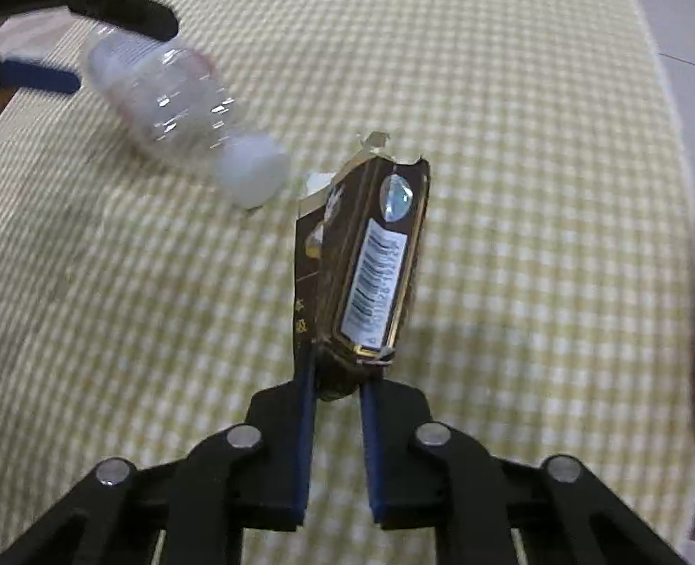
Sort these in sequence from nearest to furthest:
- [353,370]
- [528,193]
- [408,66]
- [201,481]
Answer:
[201,481], [353,370], [528,193], [408,66]

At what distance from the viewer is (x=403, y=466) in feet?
0.251

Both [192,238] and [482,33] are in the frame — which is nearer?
[192,238]

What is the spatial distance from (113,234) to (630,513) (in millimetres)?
238

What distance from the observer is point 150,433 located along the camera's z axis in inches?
6.35

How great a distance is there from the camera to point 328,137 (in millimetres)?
205

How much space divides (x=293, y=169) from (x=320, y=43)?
3.94 inches

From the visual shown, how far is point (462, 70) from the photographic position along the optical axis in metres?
0.212

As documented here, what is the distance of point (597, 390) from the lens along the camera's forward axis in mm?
142

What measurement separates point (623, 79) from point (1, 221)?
41.9 centimetres

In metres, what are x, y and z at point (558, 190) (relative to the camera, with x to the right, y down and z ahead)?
(0.097, -0.040, 0.176)

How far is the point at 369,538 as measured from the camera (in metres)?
0.136

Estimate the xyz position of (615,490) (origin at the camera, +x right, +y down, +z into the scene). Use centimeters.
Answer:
(10.1, 8.1, 12.6)

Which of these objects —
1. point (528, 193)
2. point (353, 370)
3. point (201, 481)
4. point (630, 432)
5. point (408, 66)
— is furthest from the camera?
point (408, 66)

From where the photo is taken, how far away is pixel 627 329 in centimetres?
14.8

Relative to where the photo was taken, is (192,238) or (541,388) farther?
(192,238)

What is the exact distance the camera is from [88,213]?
21.3cm

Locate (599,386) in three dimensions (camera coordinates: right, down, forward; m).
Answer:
(0.097, 0.042, 0.143)

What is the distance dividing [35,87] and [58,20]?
1.695 ft

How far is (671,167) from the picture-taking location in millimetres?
170

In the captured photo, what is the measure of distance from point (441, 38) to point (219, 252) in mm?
180

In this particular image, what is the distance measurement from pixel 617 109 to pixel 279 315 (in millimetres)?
206

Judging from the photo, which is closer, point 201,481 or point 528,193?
point 201,481
